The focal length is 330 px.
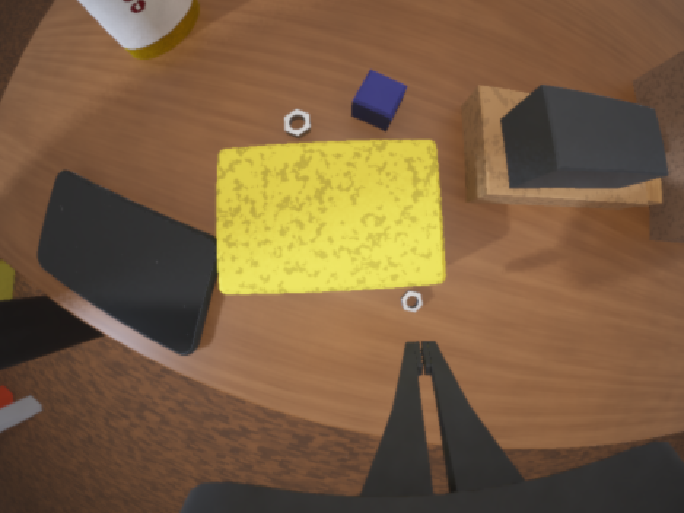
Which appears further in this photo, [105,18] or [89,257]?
[89,257]

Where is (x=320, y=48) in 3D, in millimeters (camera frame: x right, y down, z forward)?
(-16, -119, 164)

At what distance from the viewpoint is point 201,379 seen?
0.168 meters

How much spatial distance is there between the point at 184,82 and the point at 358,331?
0.577 ft

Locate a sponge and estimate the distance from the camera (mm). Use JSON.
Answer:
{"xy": [328, 217], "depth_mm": 131}

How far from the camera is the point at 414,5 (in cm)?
16.3

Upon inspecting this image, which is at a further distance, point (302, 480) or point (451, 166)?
point (302, 480)

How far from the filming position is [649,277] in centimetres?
16.5

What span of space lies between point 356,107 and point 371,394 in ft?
0.487

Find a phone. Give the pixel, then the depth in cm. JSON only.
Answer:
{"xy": [130, 261], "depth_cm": 15.9}

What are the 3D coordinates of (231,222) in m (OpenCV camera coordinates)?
(-0.046, -0.013, 0.132)

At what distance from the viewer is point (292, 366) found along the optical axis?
0.548ft

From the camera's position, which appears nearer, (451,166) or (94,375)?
(451,166)

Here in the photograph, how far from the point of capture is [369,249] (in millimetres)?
131

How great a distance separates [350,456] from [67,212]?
119.3cm

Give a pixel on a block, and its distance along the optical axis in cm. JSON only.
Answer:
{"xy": [378, 99], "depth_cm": 14.4}

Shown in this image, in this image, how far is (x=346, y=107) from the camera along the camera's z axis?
0.164 m

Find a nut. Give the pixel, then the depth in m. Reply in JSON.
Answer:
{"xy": [417, 300], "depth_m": 0.162}

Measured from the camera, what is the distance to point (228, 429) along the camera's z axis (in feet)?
3.484

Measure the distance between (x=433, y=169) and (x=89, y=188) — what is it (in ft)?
0.642

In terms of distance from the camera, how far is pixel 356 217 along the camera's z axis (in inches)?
5.17
